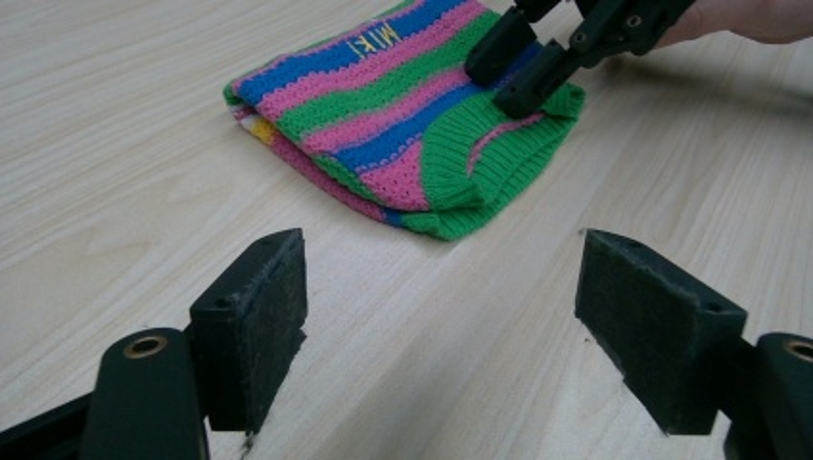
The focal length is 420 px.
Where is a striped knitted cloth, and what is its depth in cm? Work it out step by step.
Position in the image: (365, 108)
Endpoints: (331, 40), (521, 189)
Span in pixels = √((521 - 331)² + (189 - 40)²) = 241 px
Real span ≈ 13.1 cm
Depth = focal length × real span / span in pixels = 420 × 13.1 / 241 = 22.8 cm
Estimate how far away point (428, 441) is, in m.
0.135
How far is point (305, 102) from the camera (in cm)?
19.9
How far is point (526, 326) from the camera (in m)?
0.162
